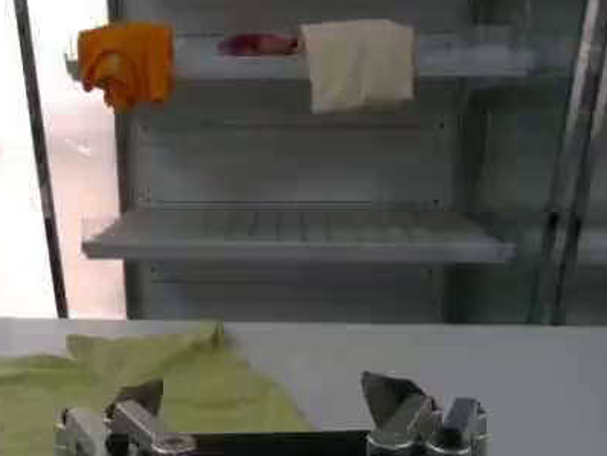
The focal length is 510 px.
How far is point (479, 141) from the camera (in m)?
1.27
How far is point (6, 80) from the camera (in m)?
1.58
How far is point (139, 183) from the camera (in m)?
1.41
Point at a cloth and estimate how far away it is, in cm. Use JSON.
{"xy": [362, 49], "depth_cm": 93.2}
